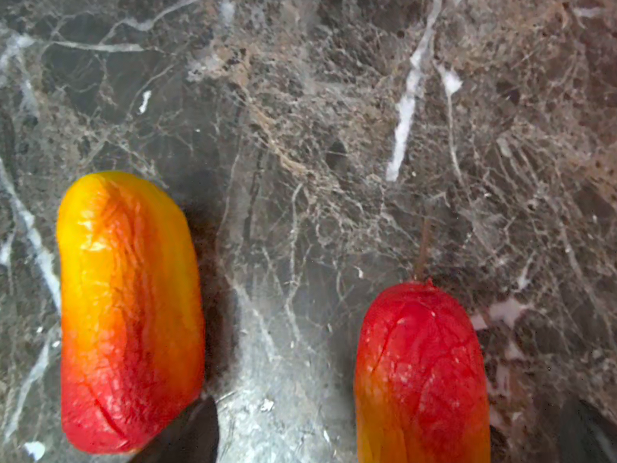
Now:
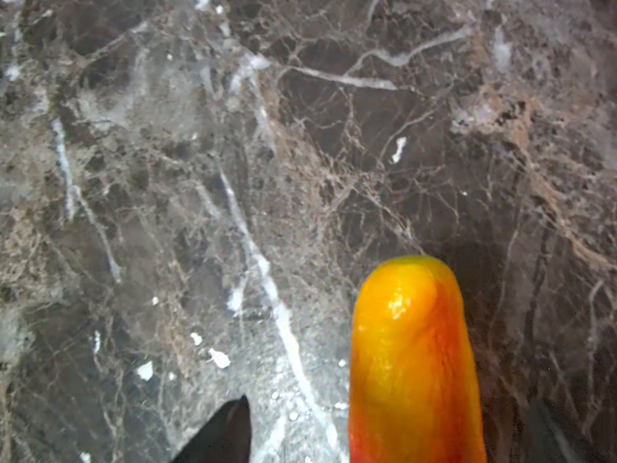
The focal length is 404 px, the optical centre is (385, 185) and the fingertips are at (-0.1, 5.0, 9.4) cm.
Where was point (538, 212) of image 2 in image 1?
[255, 137]
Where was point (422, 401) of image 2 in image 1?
[104, 281]
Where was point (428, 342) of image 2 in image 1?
[109, 234]
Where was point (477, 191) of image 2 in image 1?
[208, 127]
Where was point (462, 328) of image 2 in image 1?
[177, 233]
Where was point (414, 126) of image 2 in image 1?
[157, 80]
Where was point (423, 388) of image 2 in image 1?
[107, 271]
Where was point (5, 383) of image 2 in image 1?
out of view
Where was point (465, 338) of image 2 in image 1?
[181, 241]
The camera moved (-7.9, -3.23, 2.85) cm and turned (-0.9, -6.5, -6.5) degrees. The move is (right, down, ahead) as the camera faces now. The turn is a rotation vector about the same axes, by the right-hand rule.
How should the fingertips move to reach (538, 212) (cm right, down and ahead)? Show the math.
Match in image 1: (255, 137)
Lens distortion: small
With the camera's turn undone = (255, 137) rotated by (0.9, 6.5, 6.5) degrees = (310, 121)
Parallax in x = 310 − 538 = -228 px
Pixels from centre = 310 − 385 = -75 px
Depth = (focal length × move right − pixels from centre × move ahead) ÷ parallax = (404 × (-7.9) − (-75) × 2.85) ÷ (-228) = (-3191.6 − (-213.75)) ÷ (-228) = -2977.85 ÷ (-228) = 13.1 cm
Right of the camera = (x − centre x) × depth ÷ focal length = (538 − 385) × 13.1 ÷ 404 = 5.0 cm
Down from the camera = (y − centre y) × depth ÷ focal length = (212 − 185) × 13.1 ÷ 404 = 0.9 cm
From the fingertips = (right, down, depth) − fingertips = (5.0, 0.9, 13.1) − (-0.1, 5.0, 9.4) = (5.1, -4.1, 3.7) cm
Between the fingers? no
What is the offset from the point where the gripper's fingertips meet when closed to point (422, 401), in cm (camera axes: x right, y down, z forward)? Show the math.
Match in image 1: (104, 281)
Lens distortion: small
With the camera's turn undone = (104, 281) rotated by (0.9, 6.5, 6.5) degrees = (160, 240)
Parallax in x = 160 − 422 = -262 px
Pixels from centre = 160 − 385 = -225 px
Depth = (focal length × move right − pixels from centre × move ahead) ÷ parallax = (404 × (-7.9) − (-225) × 2.85) ÷ (-262) = (-3191.6 − (-641.25)) ÷ (-262) = -2550.35 ÷ (-262) = 9.7 cm
Right of the camera ≈ 0.9 cm
Down from the camera ≈ 4.9 cm
From the fingertips = (right, down, depth) − fingertips = (0.9, 4.9, 9.7) − (-0.1, 5.0, 9.4) = (1.0, -0.1, 0.3) cm
Between the fingers? yes
